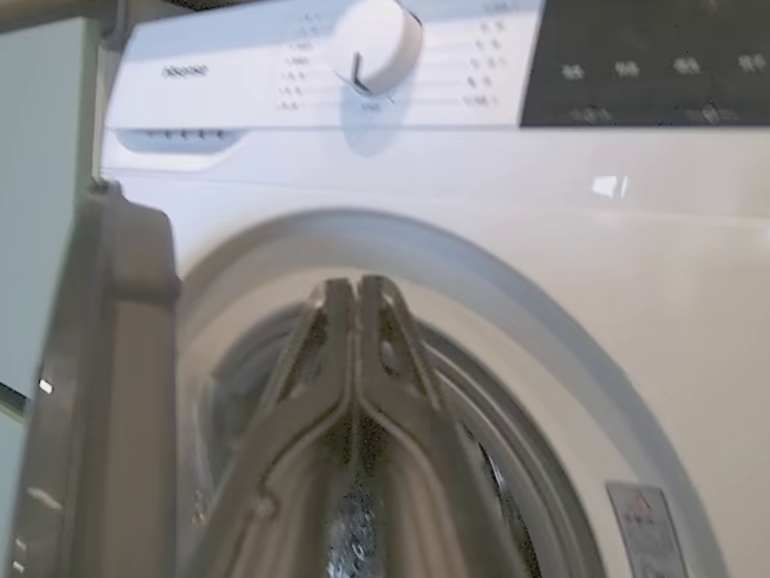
The dial or the washing machine, farther from camera? Reply in plain English. As for the dial and the washing machine, the farther away is the dial.
I'd like to know the width of the dial. In mm, please. Reply in plain English. From the image, the width of the dial is estimated at 51 mm.
